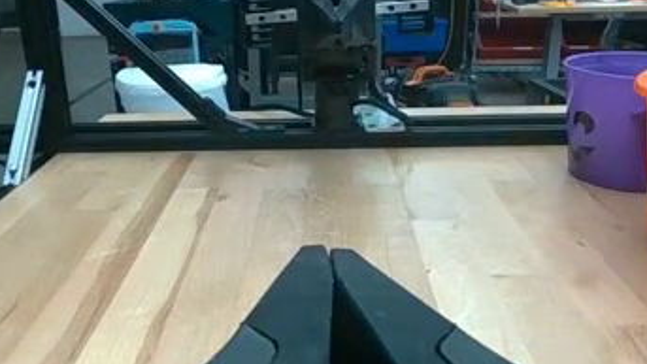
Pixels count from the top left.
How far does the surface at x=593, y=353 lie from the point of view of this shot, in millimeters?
386 mm
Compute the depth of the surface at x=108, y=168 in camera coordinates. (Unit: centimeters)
70.2 cm
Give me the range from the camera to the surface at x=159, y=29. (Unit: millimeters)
2668 mm
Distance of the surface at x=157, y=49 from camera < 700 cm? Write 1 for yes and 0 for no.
1
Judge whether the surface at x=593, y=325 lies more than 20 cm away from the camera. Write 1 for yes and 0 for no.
1
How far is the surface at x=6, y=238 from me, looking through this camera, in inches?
21.0 in
